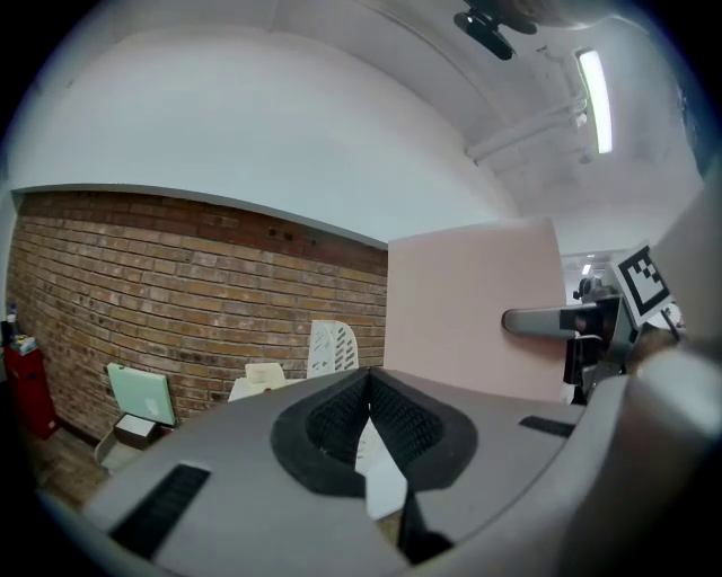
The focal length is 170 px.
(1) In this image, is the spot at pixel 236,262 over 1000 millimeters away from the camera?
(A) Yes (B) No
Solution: (B)
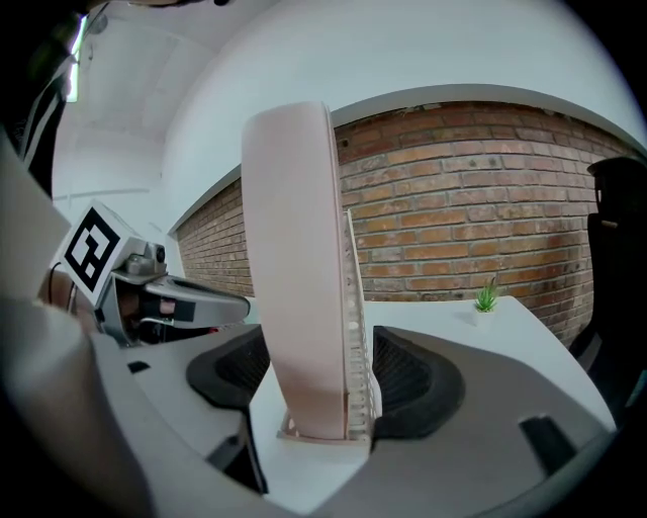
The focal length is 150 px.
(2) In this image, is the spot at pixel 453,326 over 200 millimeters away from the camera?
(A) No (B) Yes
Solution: (B)
